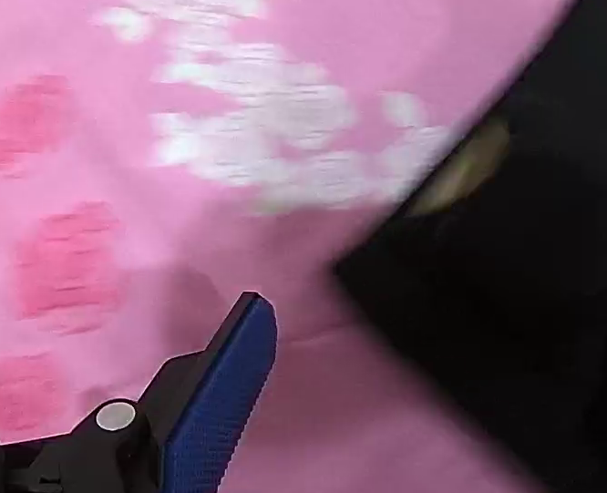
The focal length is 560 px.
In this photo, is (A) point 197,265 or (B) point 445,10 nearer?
(A) point 197,265

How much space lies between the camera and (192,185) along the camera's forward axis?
0.529ft

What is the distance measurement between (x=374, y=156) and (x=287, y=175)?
26 millimetres

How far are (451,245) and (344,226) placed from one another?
3.3 cm

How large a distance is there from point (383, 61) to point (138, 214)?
9.4 centimetres

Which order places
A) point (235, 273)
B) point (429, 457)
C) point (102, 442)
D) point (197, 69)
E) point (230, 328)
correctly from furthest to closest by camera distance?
1. point (197, 69)
2. point (235, 273)
3. point (429, 457)
4. point (230, 328)
5. point (102, 442)

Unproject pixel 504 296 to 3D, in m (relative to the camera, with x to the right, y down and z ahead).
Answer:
(0.046, 0.013, 0.127)

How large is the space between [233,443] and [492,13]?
0.176 meters

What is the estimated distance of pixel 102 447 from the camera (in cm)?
7.8

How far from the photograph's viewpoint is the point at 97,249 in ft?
0.501

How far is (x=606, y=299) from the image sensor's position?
0.371ft

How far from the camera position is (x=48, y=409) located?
0.133 m

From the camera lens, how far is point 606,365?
11.4 cm

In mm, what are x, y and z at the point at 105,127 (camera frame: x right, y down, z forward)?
(-65, -35, 171)

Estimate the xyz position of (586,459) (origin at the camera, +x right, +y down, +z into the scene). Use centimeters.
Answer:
(6.3, 5.4, 11.6)

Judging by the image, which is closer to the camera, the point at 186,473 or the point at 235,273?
the point at 186,473

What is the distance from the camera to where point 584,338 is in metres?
0.116

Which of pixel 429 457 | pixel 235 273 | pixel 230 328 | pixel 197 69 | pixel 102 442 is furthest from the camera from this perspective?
pixel 197 69

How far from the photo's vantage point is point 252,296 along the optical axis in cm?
11.6

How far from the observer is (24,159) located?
0.166 metres

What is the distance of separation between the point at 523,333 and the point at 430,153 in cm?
6.5

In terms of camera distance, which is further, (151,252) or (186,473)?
(151,252)

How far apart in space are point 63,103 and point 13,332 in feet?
0.251
